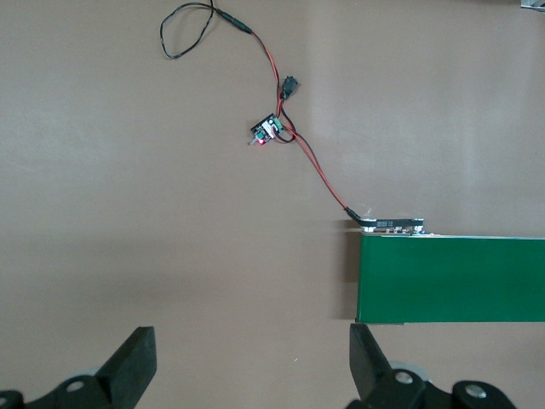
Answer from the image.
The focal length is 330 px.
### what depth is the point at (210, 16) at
Approximately 0.564m

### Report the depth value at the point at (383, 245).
Approximately 0.548m

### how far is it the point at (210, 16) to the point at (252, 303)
Approximately 0.513m

